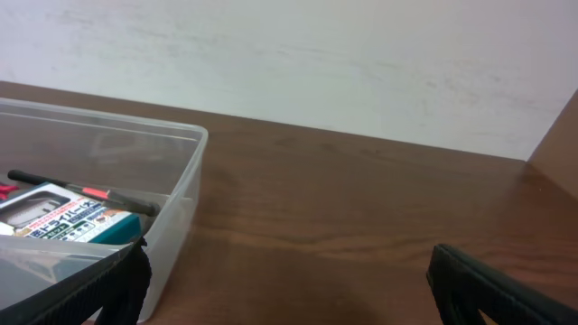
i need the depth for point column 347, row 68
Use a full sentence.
The distance between the lens and point column 347, row 68 is 20.9 in.
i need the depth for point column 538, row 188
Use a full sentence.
The distance between the lens and point column 538, row 188 is 21.1 in.
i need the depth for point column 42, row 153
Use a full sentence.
The distance between the lens and point column 42, row 153 is 13.7 in.
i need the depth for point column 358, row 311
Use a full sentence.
The distance between the lens and point column 358, row 311 is 10.7 in.
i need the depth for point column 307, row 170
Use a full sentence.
The distance between the lens and point column 307, row 170 is 18.7 in.
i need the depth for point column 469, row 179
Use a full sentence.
The distance between the lens and point column 469, row 179 is 20.8 in.
